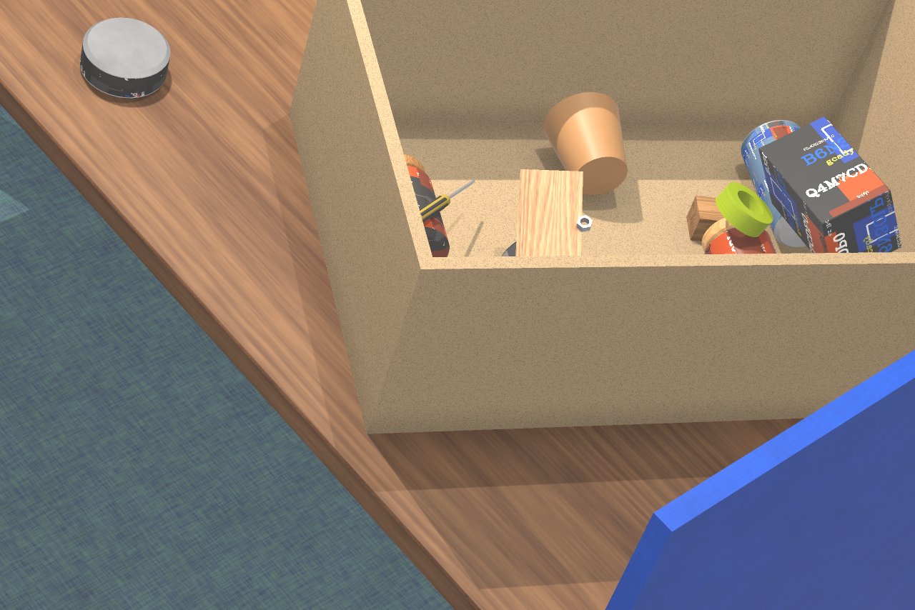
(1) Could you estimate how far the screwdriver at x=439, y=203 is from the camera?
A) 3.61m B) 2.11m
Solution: B
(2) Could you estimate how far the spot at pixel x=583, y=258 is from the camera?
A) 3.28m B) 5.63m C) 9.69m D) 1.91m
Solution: D
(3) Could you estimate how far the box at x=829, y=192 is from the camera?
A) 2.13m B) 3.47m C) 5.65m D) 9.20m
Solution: A
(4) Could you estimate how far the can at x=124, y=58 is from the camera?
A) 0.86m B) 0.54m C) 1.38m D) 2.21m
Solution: D
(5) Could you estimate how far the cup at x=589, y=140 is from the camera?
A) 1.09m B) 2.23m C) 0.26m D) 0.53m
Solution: B
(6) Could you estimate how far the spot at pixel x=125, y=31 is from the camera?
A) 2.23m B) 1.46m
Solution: A
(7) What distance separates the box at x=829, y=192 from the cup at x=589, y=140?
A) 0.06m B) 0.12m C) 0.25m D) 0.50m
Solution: C
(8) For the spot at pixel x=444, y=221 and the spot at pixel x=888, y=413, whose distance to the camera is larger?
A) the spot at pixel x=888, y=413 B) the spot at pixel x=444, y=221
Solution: B
